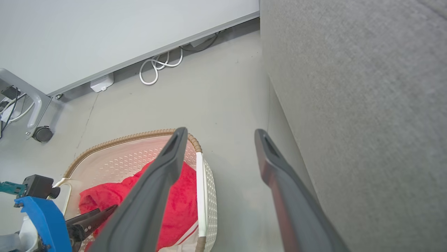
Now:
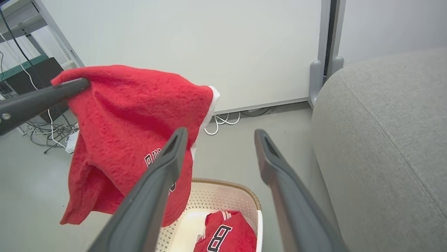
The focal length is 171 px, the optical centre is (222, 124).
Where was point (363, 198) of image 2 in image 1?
[338, 119]
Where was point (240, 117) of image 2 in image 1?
[183, 55]
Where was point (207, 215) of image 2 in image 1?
hidden
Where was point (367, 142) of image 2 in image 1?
[343, 11]
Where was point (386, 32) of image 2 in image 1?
out of view
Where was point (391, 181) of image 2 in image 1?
[401, 69]
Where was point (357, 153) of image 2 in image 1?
[325, 41]
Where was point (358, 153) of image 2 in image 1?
[327, 39]
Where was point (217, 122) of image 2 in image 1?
[155, 68]
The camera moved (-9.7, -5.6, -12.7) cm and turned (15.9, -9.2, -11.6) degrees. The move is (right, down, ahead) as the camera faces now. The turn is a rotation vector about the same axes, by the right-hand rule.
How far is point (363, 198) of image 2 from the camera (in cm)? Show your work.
Match in image 1: (338, 119)
Lens distortion: too large to triangulate
Depth by eye ≈ 24.1 cm
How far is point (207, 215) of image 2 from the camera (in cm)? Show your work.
Match in image 1: hidden, so can't triangulate
Depth by eye ≈ 50.9 cm
